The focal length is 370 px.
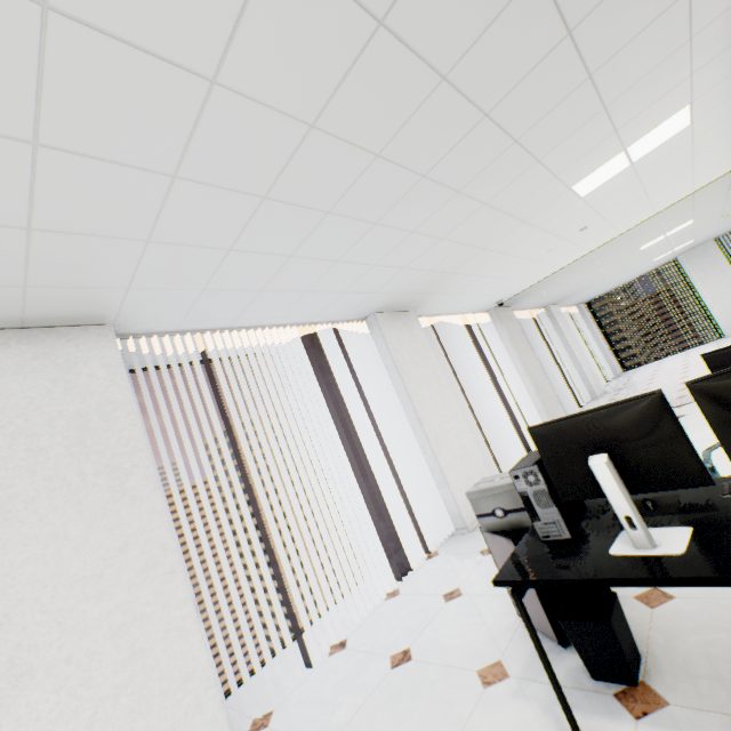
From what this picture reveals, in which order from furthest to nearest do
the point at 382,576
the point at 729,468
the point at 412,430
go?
the point at 412,430 > the point at 382,576 > the point at 729,468

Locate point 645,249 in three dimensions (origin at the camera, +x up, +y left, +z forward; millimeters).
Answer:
(2733, -6611, 8617)

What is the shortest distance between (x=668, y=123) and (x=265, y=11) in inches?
146

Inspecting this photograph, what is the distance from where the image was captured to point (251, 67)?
143cm

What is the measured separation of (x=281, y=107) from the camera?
164 cm

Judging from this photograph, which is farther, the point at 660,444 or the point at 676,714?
the point at 676,714

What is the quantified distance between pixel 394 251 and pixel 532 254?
2899 millimetres

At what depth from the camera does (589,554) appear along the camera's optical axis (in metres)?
1.47

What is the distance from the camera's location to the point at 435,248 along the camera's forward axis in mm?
3756

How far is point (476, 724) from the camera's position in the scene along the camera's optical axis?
72.2 inches

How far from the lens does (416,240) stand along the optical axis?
3408 mm

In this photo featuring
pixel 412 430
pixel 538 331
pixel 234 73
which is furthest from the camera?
pixel 538 331

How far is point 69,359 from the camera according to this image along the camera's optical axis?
2.46m

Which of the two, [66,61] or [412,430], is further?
[412,430]

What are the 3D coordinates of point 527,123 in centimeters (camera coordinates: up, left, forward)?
(161, -108, 244)

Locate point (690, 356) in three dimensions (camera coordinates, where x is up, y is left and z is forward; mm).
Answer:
(253, -9599, 10797)

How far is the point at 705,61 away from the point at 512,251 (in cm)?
240

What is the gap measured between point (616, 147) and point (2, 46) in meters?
4.08

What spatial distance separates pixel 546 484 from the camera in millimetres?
1695

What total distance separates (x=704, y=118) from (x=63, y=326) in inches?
223

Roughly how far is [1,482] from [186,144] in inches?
81.5

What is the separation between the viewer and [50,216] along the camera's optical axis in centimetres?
169
